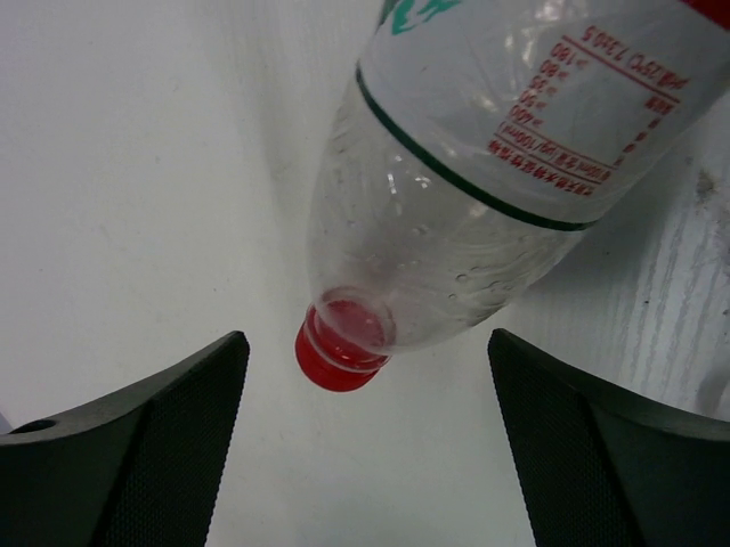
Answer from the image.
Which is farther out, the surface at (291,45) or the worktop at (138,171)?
The worktop at (138,171), it's more distant.
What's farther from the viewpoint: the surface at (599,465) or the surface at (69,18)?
I think the surface at (69,18).
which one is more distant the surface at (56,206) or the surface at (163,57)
The surface at (56,206) is farther.
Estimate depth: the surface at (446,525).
About 25.4 centimeters.
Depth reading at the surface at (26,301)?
33.9 centimeters from the camera.
